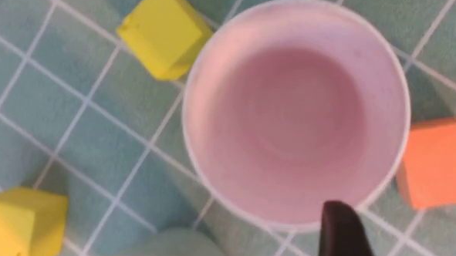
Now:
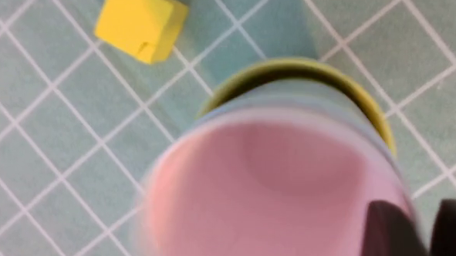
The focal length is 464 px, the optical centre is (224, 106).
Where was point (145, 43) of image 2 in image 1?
[18, 254]
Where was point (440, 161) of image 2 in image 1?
out of view
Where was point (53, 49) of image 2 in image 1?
out of view
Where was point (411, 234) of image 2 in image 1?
on the gripper
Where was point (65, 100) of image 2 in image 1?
out of view
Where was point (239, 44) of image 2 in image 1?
[123, 219]
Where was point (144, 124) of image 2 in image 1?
out of view
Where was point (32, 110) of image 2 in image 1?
out of view
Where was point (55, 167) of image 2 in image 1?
out of view
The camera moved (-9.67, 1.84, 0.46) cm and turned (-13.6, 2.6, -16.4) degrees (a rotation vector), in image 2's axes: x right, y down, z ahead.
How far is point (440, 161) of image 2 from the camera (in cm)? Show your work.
Same point in image 1: out of view, so can't triangulate
Depth ≈ 29.8 cm
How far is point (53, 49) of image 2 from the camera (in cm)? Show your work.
Same point in image 1: out of view, so can't triangulate
Depth ≈ 32.8 cm
